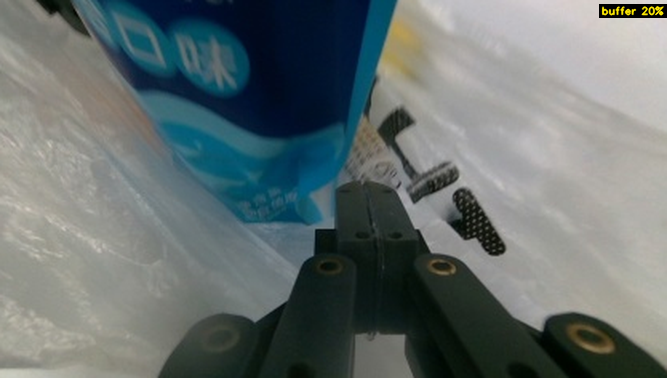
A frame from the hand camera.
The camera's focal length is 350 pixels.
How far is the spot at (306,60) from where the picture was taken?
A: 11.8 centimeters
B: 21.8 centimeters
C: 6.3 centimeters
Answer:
C
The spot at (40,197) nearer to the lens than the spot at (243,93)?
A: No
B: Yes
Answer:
A
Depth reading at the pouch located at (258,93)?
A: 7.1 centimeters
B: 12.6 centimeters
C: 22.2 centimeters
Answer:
A
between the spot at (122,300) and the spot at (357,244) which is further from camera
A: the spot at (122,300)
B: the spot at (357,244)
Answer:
A
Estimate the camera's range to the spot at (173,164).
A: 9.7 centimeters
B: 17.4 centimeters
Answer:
B
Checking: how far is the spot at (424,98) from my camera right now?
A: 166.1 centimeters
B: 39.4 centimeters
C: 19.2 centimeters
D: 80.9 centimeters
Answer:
C
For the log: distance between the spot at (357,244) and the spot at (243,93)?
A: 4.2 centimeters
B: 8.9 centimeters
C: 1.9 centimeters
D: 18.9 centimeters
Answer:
A
